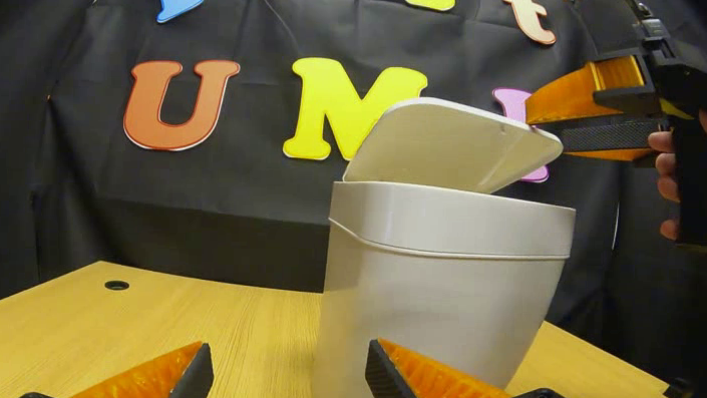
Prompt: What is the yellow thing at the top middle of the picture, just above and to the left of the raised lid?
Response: It is a yellow cutout of the letter M on the dark backdrop.

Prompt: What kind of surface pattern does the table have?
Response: It has a light, yellowish wood-grain pattern.

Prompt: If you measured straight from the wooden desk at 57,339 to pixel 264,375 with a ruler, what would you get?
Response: The actual distance between the wooden desk at 57,339 and pixel 264,375 is close to 11.1 in.

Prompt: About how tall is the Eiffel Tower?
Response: About 330 metres

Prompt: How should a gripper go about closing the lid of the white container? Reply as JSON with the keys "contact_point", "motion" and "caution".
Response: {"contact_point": "the top face of the lid, near its free edge", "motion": "push down gently until the lid rests on the rim", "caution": "keep the fingers out of the gap between the lid and the rim"}

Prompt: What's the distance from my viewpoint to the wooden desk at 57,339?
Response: The camera sees the wooden desk at 57,339 at a depth of 9.3 in.

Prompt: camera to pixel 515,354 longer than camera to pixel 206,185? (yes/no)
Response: no

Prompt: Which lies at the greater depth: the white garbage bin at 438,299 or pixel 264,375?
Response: Of the white garbage bin at 438,299 and pixel 264,375, the one farther from the camera is pixel 264,375.

